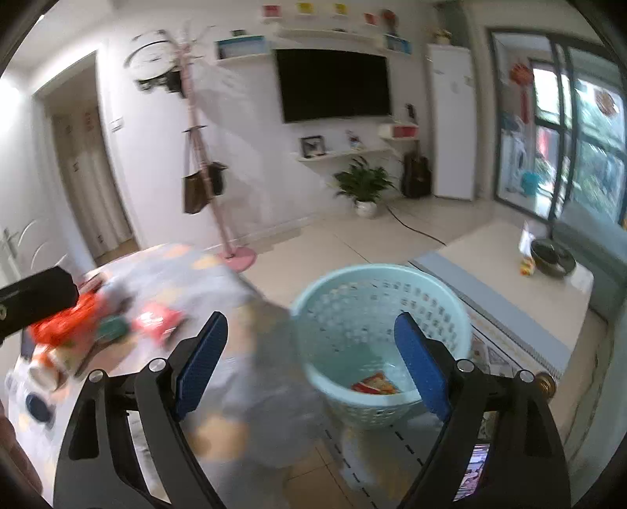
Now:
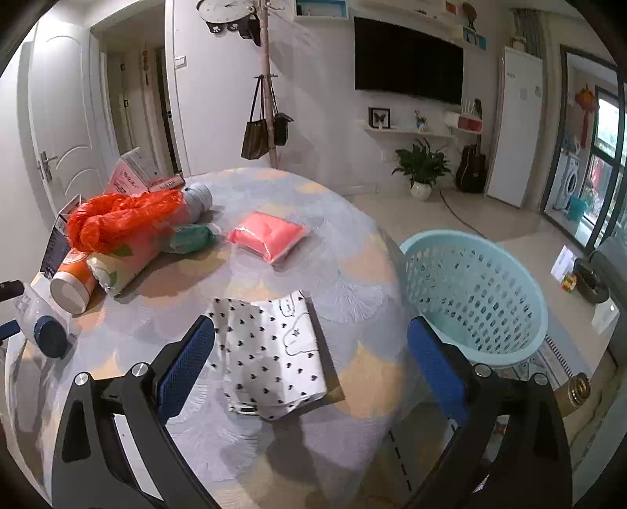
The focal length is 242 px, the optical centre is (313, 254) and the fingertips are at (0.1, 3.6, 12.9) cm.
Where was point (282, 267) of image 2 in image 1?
[168, 348]
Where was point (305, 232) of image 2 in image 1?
[182, 316]
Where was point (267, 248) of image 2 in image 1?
[155, 334]
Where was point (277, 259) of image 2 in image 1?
[162, 342]
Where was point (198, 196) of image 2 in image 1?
[116, 289]
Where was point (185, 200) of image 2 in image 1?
[105, 296]
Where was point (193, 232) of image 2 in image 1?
[111, 325]
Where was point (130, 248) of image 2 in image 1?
[73, 342]
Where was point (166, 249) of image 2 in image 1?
[98, 339]
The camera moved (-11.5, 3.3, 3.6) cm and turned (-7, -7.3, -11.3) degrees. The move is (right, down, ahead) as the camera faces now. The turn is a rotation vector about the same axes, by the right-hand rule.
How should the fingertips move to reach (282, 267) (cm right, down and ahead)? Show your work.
Same point in image 1: (168, 348)
Lens distortion: too large to triangulate
Depth by eye ≈ 20.4 cm
Right of the camera = (x - centre x) × depth / focal length = (282 - 313) × 20.4 / 242 = -2.6 cm
Down from the camera = (y - centre y) × depth / focal length = (267 - 254) × 20.4 / 242 = 1.1 cm
Offset = (right, down, depth) - fingertips = (-2.6, 1.1, 20.4) - (0.1, 3.6, 12.9) = (-2.7, -2.5, 7.5) cm
Would the fingertips close on that exact spot? no
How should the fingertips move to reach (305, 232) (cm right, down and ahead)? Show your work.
Same point in image 1: (182, 316)
Lens distortion: too large to triangulate
Depth by eye ≈ 22.6 cm
Right of the camera = (x - centre x) × depth / focal length = (305 - 313) × 22.6 / 242 = -0.7 cm
Down from the camera = (y - centre y) × depth / focal length = (232 - 254) × 22.6 / 242 = -2.1 cm
Offset = (right, down, depth) - fingertips = (-0.7, -2.1, 22.6) - (0.1, 3.6, 12.9) = (-0.8, -5.7, 9.7) cm
Would the fingertips close on that exact spot? no
